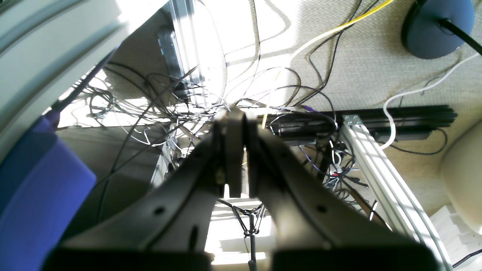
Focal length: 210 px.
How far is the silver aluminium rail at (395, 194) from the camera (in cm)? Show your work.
True size ≈ 8.8 cm
Edges: (380, 205), (408, 187)
Apparent size = √((408 − 380)² + (205 − 187)²) = 33 px
Distance from the camera = focal length × true size ÷ apparent size = 210 × 8.8 ÷ 33 = 56.0 cm
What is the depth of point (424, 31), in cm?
53.4
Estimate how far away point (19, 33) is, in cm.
10.5
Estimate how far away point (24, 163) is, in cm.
10.3
